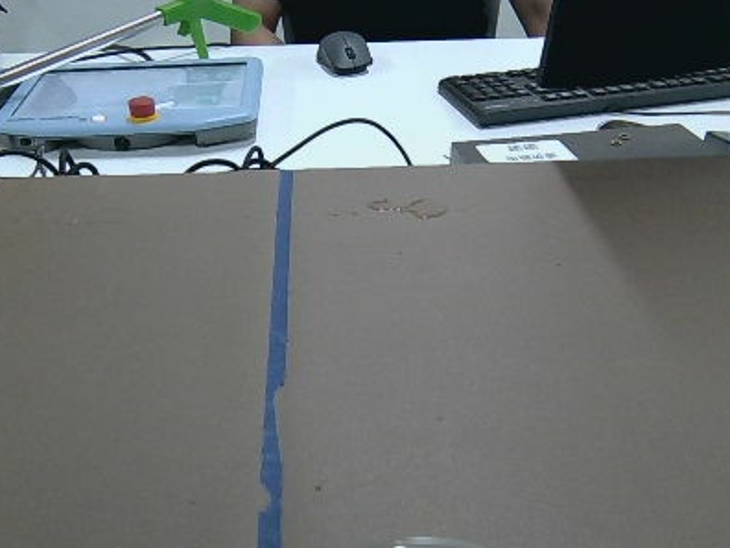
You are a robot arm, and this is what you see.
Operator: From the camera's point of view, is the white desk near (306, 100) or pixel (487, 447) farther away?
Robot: the white desk near (306, 100)
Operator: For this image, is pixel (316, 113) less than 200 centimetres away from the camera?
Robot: yes
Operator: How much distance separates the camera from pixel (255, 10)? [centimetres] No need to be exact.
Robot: 154 centimetres
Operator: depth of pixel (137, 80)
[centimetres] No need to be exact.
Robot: 107 centimetres
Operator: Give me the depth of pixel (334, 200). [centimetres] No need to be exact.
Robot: 62 centimetres
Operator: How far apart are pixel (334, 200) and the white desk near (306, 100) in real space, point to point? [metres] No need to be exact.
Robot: 0.50 metres
